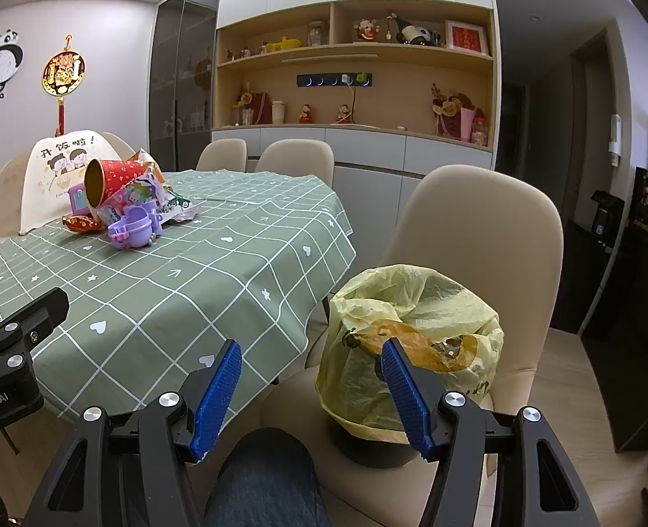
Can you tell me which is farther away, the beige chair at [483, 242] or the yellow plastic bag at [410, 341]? the beige chair
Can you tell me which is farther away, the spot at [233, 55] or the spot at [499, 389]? the spot at [233, 55]
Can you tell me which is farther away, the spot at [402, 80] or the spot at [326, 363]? the spot at [402, 80]
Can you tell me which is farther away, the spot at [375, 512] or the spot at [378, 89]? the spot at [378, 89]
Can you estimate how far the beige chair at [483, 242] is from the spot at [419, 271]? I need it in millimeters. about 264 mm
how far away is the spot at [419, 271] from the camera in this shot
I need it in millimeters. about 386 mm
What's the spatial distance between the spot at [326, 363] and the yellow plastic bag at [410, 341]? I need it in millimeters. about 113 mm
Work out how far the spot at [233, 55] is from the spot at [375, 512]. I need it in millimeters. about 2281 mm
